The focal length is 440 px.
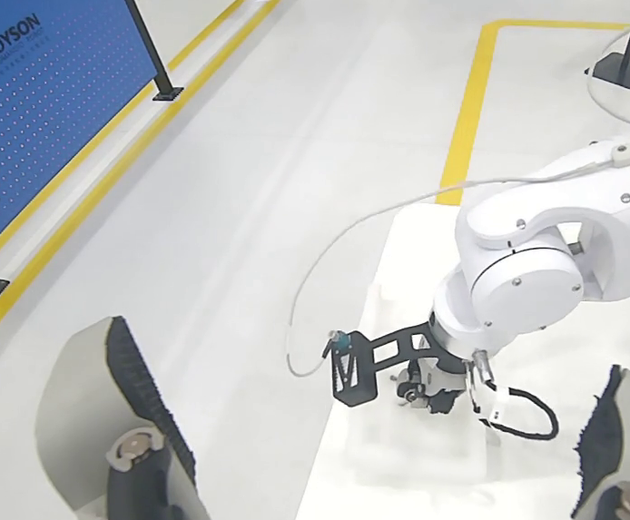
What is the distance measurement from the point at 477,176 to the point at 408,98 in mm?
711

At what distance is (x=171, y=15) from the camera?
9.261 feet

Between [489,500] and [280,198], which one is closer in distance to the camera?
[489,500]

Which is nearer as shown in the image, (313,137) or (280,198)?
(280,198)

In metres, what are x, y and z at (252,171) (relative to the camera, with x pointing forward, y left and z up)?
(2.106, 0.276, 0.394)

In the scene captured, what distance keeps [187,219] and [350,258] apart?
0.768 metres

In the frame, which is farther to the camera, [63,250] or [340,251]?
[63,250]

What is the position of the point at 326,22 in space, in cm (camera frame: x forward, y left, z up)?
(315.6, -8.5, 156.6)

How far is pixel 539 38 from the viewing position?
2.510 m

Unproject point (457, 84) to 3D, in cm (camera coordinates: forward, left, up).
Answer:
(230.3, -73.0, 89.0)

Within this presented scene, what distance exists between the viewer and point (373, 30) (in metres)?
2.930

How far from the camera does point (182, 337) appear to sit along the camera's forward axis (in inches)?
59.35

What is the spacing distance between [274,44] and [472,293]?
10.127 ft

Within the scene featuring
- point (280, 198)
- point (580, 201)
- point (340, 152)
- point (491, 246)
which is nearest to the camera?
point (580, 201)

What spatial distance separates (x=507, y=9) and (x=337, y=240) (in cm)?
219.1

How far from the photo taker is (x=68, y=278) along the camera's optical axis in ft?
6.062

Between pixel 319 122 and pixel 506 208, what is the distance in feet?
6.912

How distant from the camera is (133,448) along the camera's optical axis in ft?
0.281

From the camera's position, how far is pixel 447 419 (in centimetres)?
50.5

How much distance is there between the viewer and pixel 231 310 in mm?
1538

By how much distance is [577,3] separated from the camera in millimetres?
2745

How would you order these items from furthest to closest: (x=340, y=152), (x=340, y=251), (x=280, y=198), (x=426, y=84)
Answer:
1. (x=426, y=84)
2. (x=340, y=152)
3. (x=280, y=198)
4. (x=340, y=251)

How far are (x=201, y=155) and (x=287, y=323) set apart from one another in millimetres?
1183
